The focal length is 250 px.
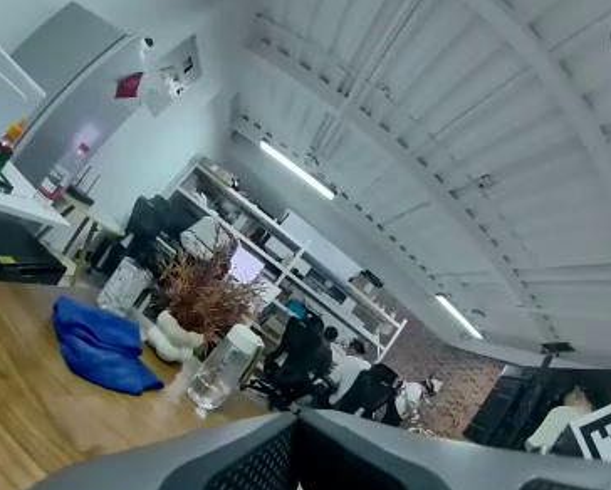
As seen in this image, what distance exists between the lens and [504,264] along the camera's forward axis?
258.3cm

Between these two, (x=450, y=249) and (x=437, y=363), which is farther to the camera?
(x=437, y=363)

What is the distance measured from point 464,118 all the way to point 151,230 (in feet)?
9.624

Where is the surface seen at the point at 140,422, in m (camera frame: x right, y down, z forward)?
(-0.217, 0.223, 0.241)

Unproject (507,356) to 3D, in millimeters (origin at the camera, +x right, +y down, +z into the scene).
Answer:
(3333, 1668, 3265)

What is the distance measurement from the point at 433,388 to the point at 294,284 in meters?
3.119

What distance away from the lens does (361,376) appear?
94.48 inches

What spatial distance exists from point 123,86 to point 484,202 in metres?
2.987

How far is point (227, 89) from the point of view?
2.847 meters

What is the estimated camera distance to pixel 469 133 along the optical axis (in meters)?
1.897

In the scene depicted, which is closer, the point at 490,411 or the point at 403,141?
the point at 490,411

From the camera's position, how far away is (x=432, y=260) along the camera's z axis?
3.770 meters

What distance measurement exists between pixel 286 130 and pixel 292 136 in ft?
0.433

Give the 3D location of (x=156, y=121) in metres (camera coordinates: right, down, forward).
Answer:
(-1.296, -1.151, 2.024)

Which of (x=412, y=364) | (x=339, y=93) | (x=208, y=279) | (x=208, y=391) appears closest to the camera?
(x=208, y=391)

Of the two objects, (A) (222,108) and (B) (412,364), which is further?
(B) (412,364)

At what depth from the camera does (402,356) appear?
155.72 inches

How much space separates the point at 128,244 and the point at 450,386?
5.200m

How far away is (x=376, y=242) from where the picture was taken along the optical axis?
4.034 meters

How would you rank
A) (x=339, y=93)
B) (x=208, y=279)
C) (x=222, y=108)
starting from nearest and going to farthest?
1. (x=208, y=279)
2. (x=339, y=93)
3. (x=222, y=108)

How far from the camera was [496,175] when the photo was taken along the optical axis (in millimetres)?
1996

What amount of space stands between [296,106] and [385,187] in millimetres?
1475

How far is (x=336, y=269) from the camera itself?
420.9cm
